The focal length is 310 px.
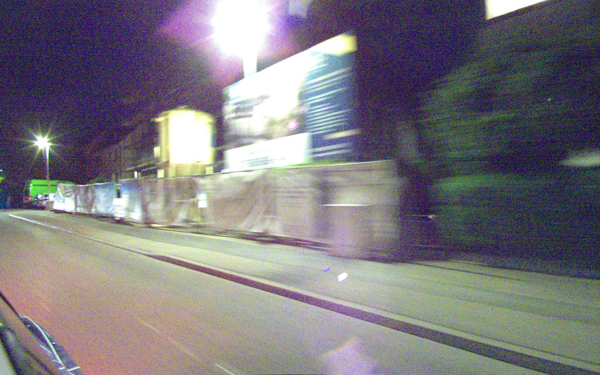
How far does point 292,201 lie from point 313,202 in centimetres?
68

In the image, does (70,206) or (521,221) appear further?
(70,206)

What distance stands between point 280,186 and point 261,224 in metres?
1.16

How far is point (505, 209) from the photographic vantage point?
538cm

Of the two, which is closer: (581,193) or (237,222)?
(581,193)

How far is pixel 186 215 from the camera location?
1075 cm

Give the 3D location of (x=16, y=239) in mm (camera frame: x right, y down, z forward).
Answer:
(-9324, 1731, 10429)

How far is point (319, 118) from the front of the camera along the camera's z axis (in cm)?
797

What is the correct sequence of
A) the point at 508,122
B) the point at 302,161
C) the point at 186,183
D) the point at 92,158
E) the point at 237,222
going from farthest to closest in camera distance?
the point at 92,158 → the point at 186,183 → the point at 237,222 → the point at 302,161 → the point at 508,122

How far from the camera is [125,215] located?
14787mm

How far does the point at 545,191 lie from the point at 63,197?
28.0 metres

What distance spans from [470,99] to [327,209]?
11.6 ft

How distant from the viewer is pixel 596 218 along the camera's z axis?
4624 mm

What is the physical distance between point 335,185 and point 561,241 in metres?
4.02

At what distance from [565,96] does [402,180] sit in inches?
119

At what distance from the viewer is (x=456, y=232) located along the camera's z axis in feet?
22.5

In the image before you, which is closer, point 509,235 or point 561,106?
point 561,106

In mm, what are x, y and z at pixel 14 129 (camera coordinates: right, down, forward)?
(-37342, -7312, 41422)

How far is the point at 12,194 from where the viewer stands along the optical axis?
136 ft

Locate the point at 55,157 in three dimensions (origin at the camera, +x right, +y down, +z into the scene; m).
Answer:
(-35.23, -4.21, 45.84)

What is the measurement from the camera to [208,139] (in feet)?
44.5

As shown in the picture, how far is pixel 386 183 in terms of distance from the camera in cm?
610

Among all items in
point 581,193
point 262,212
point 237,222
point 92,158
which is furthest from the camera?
point 92,158
